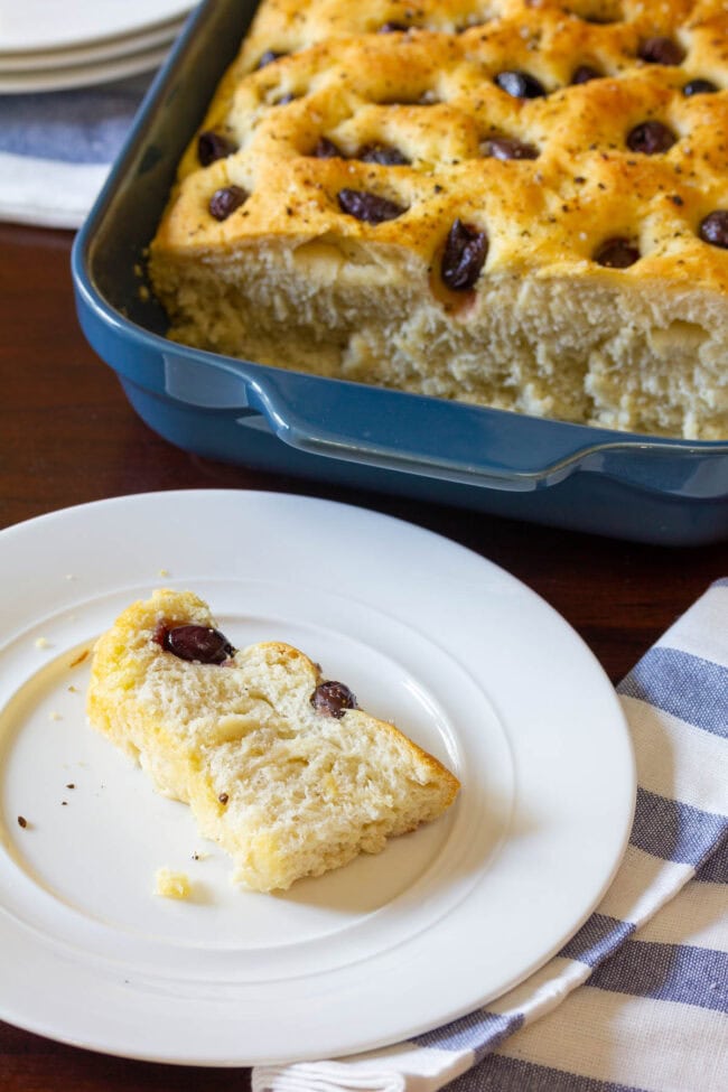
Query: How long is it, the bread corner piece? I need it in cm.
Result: I'd put the bread corner piece at 12cm.
